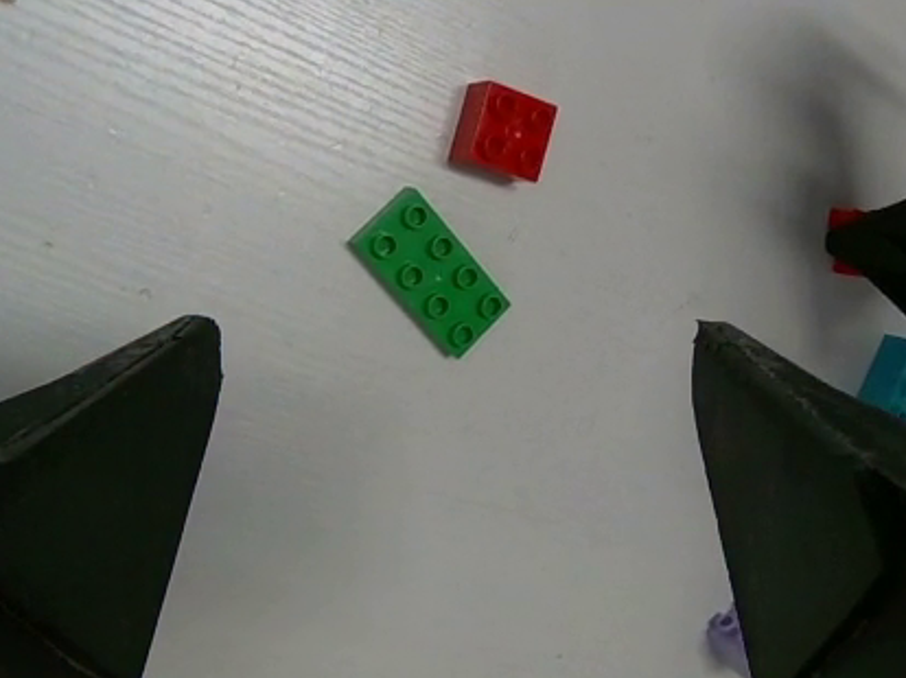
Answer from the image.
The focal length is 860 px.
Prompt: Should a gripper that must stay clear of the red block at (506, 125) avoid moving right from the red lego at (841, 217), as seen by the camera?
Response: no

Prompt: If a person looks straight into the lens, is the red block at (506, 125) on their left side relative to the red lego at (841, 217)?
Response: no

